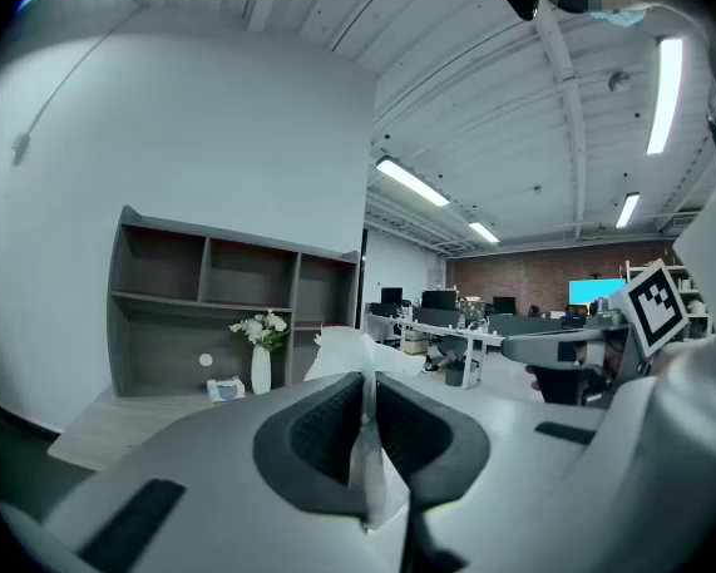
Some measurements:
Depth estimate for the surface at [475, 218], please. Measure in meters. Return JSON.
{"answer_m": 3.222}

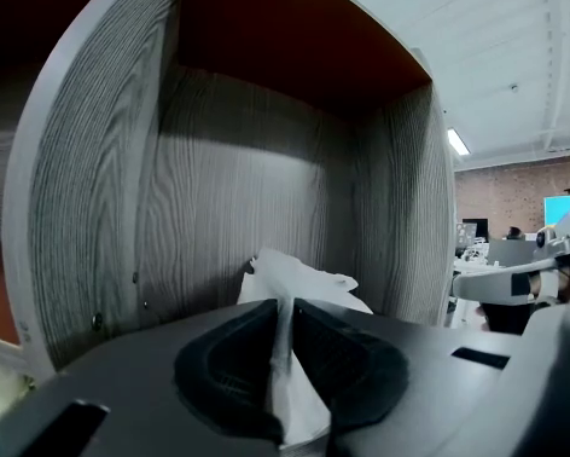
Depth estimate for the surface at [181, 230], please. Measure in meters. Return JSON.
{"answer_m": 0.148}

